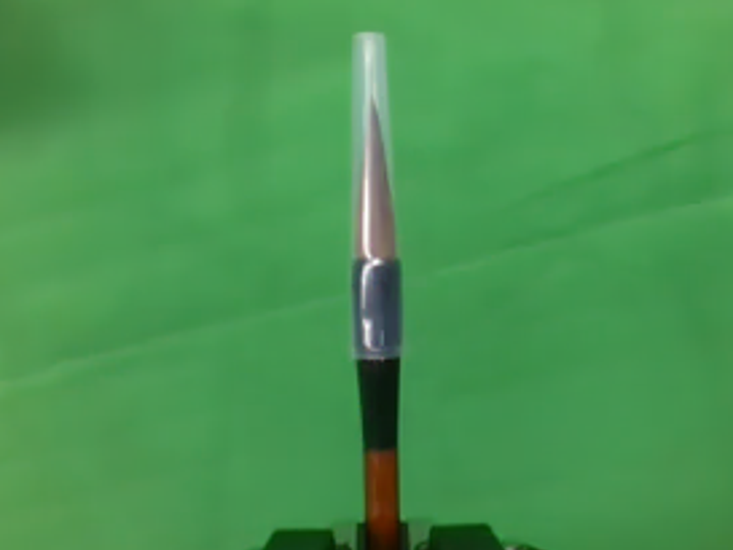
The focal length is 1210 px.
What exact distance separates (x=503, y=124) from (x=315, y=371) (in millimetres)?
102

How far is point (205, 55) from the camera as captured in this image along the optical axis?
0.352 meters

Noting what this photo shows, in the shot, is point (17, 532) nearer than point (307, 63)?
No

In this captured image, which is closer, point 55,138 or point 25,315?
point 55,138

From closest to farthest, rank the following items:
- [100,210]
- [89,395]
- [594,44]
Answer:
[594,44] → [100,210] → [89,395]

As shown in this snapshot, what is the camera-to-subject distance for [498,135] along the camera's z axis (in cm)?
35.8

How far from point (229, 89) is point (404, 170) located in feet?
0.187

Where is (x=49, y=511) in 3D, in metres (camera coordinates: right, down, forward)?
(-0.108, 0.080, 0.423)

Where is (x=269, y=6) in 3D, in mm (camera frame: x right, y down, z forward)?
(-28, -77, 345)

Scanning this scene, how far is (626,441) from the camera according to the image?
40.1 cm

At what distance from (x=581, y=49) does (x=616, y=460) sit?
14.1 centimetres

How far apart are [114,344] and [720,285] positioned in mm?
193

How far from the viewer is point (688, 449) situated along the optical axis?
40.0 centimetres

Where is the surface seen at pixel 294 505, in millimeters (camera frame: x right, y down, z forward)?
(-25, 78, 418)

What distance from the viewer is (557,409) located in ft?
1.302

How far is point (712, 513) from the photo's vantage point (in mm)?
411

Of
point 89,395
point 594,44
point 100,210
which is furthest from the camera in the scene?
point 89,395

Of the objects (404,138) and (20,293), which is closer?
(404,138)

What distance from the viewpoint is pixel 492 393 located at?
395 millimetres

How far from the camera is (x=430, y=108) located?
0.355 metres

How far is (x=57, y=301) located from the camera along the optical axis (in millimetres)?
388

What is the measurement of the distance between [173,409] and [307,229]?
7.9cm

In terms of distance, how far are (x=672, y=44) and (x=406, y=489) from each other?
0.563 feet
